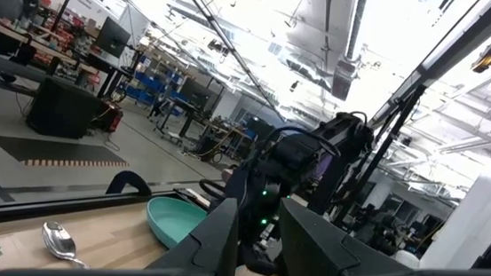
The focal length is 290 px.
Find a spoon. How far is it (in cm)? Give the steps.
Pixel: (60, 244)
Edges: (45, 222), (74, 263)
Size in pixels = √((74 − 45)² + (263 − 222)²) = 50 px
Real size ≈ 7.1 cm
Distance = focal length × real size / size in pixels = 290 × 7.1 / 50 = 41.2 cm
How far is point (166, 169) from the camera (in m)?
4.535
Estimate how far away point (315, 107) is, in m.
5.371
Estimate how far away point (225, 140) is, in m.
5.956
